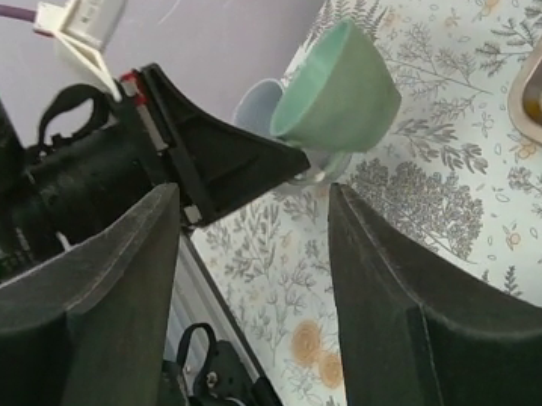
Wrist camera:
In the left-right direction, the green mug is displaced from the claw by 0.05 meters to the right.
